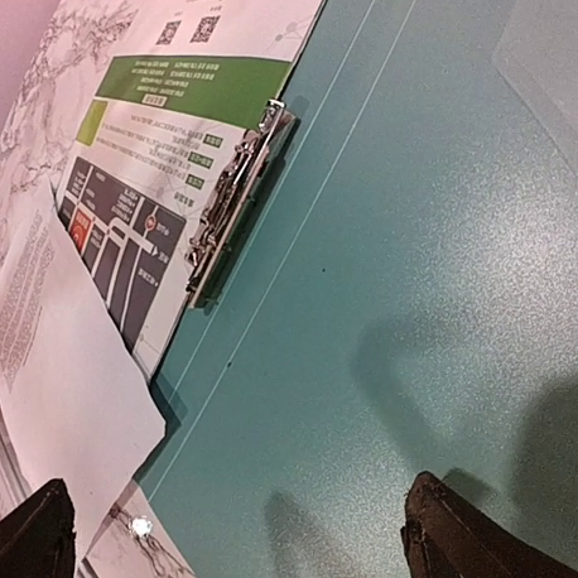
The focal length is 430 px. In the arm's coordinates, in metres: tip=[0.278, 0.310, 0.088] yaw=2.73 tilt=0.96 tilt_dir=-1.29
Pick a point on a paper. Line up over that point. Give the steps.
Paper: pixel (85, 423)
Where the gripper would land: (357, 463)
Error right in the image ≈ -0.181 m
Error up in the image ≈ 0.007 m
Image right, in the arm's axes = (cos(yaw), sin(yaw)) = (cos(2.73), sin(2.73)) = (-0.916, 0.400)
Image up, in the arm's axes = (-sin(yaw), cos(yaw)) = (-0.400, -0.916)
Move = error right × image right + error up × image up = -0.181 × (-0.916, 0.400) + 0.007 × (-0.400, -0.916) = (0.163, -0.079) m
Goal = tip + move = (0.278, 0.310) + (0.163, -0.079) = (0.441, 0.231) m
Distance to move = √(0.163² + (-0.079)²) = 0.181 m
Lined up before moving (within 0.02 m)? 0.181 ≥ 0.02, so no
